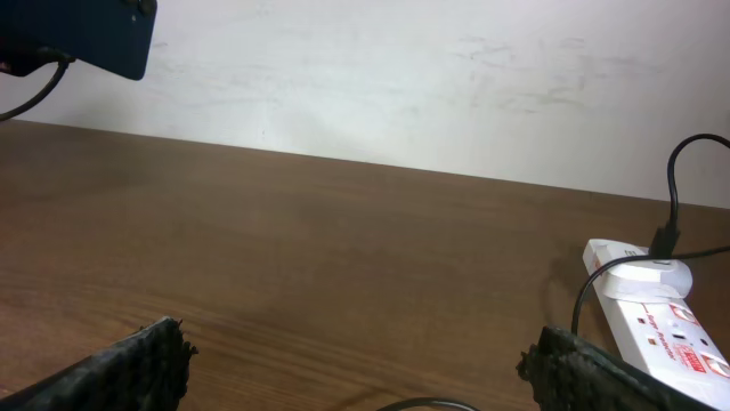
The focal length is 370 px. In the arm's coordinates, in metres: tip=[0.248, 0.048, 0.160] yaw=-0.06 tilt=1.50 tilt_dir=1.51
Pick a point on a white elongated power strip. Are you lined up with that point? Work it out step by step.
White elongated power strip: pixel (665, 344)
Spot straight below the gripper: below the image
Gap right in the image ≈ 0.235 m
Gap up in the image ≈ 0.129 m
Image right, in the arm's axes = (cos(yaw), sin(yaw)) = (cos(-0.06), sin(-0.06)) = (0.998, -0.060)
Image up, in the arm's axes = (-sin(yaw), cos(yaw)) = (0.060, 0.998)
Move = gap right × image right + gap up × image up = 0.235 × (0.998, -0.060) + 0.129 × (0.060, 0.998) = (0.242, 0.115) m
Goal = tip + move = (0.248, 0.048) + (0.242, 0.115) = (0.490, 0.163) m
Distance to move = √(0.242² + 0.115²) = 0.268 m
Lined up (within 0.02 m)? 0.268 ≥ 0.02, so no
